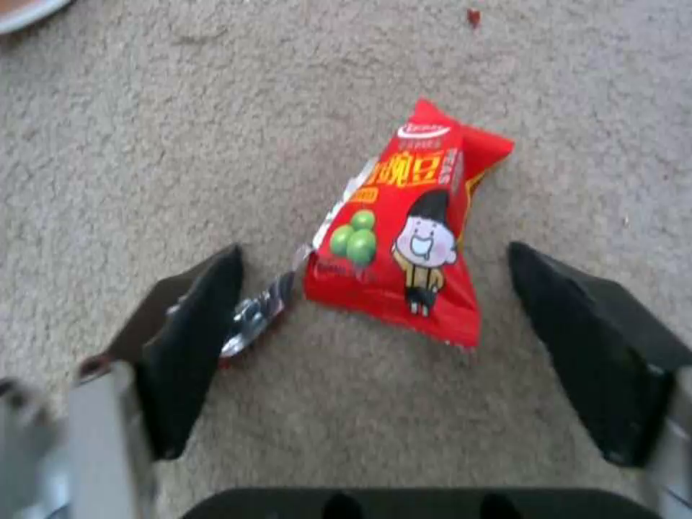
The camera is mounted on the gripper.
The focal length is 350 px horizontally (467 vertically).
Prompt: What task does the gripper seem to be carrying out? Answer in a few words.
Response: Picking up a small packet

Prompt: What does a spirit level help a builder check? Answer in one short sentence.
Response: It helps check whether a surface is perfectly horizontal or vertical.

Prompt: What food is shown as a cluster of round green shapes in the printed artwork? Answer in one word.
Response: Peas

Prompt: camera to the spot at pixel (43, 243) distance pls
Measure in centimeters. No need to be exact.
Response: About 12 centimeters

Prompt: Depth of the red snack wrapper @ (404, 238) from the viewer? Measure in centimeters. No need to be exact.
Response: About 10 centimeters

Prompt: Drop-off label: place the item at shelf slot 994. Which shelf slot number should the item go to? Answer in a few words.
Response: Slot 994

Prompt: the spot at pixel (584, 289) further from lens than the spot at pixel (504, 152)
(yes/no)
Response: No

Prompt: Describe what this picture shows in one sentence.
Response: A gripper's two dark fingers are open on either side of a small red snack packet with a cartoon figure and green peas on it, lying on a rough greyish surface.

